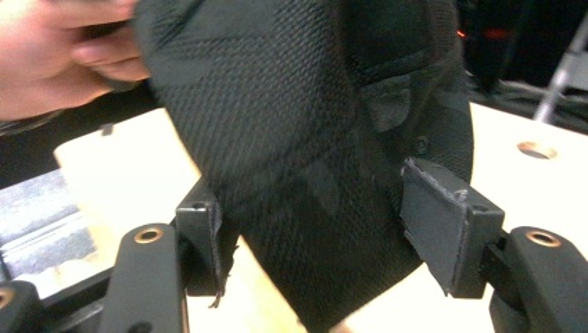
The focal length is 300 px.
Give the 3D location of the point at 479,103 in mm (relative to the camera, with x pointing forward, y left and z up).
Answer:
(1808, -1127, 387)

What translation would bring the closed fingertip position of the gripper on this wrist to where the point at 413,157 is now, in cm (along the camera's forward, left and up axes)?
(0.7, -3.9, 1.2)

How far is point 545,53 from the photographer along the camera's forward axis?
5.700ft

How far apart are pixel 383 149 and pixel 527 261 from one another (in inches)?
2.28

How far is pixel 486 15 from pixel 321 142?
7.102 feet

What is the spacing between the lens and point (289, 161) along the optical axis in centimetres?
9.5

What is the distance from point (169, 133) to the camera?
1.708 ft

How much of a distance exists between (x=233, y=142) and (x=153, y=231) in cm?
3.5

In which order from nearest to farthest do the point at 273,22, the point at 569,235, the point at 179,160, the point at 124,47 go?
the point at 273,22, the point at 124,47, the point at 569,235, the point at 179,160

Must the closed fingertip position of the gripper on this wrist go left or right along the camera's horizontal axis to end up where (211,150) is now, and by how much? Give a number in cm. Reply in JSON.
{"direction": "left", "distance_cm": 3.4}

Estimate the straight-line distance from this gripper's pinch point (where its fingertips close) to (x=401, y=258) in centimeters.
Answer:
4.5

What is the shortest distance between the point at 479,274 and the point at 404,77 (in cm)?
7.2

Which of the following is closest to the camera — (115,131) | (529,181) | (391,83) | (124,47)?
(391,83)

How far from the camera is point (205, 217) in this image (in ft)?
0.232

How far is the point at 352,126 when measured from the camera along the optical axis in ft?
0.333

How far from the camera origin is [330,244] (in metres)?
0.104

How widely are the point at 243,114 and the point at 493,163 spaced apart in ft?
1.397

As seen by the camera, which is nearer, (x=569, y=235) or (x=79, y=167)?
(x=569, y=235)

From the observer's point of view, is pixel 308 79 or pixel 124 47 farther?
pixel 124 47

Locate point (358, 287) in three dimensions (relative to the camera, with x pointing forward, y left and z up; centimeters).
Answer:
(11.2, -2.5, -4.5)

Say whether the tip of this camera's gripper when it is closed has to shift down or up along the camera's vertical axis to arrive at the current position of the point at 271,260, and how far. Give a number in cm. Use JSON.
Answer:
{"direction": "down", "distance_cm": 2.2}

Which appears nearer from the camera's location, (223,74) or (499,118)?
(223,74)

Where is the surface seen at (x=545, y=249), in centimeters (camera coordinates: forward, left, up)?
(6.1, -5.2, -1.7)

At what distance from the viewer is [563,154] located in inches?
16.16

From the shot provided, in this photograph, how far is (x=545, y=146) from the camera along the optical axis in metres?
0.426

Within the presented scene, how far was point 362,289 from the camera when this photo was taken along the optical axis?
0.113 metres
